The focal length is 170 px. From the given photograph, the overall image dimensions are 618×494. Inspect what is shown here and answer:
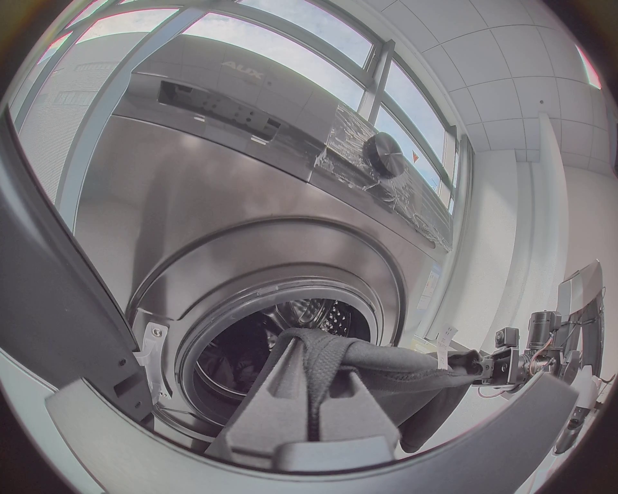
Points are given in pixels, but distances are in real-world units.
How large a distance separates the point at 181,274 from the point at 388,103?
5.754ft

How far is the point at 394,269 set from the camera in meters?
0.245

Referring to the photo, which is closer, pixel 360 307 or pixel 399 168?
pixel 399 168

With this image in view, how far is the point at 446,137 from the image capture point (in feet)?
5.434

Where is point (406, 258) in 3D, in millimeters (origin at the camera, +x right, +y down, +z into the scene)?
(157, 20, 246)

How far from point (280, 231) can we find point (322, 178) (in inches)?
2.61

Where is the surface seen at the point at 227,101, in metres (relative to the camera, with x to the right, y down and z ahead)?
(-0.068, -0.123, 0.104)

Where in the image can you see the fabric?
[361,361]

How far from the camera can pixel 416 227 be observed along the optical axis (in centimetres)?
24.2

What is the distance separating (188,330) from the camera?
13.8 centimetres

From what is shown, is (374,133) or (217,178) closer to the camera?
(217,178)

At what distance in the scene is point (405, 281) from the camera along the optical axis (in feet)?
0.847

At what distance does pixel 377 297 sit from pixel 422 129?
2139 mm

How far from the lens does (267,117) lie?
12.0cm

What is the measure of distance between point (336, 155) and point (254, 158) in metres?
0.080

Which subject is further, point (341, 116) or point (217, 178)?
point (341, 116)

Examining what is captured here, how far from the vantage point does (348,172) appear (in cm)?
16.6

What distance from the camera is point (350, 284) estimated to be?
21.6 centimetres
